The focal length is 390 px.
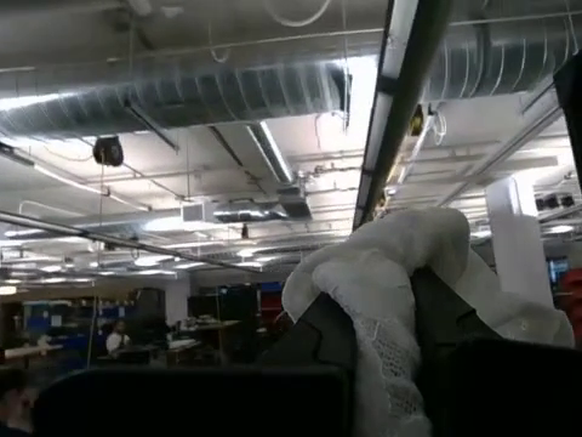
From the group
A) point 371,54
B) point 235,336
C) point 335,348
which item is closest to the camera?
point 335,348

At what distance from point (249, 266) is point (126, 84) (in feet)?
11.781

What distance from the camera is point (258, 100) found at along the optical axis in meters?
2.619

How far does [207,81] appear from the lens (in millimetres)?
2501

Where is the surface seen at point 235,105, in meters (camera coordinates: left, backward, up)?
(0.359, -2.637, 0.748)

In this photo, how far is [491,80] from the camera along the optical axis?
252.5 centimetres

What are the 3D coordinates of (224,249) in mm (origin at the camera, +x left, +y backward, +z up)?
(953, -5838, -453)

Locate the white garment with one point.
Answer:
[383,291]

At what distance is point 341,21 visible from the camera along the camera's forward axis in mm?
2422

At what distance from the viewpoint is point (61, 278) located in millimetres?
5607

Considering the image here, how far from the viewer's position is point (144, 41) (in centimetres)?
267.7

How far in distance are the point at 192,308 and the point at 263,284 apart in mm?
1021

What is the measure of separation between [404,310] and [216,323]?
220.36 inches

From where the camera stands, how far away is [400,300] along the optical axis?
0.270 ft

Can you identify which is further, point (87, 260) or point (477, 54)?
point (87, 260)

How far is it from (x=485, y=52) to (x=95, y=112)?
8.362 ft

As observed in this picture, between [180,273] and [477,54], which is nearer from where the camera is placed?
[477,54]

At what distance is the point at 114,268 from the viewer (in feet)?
18.843
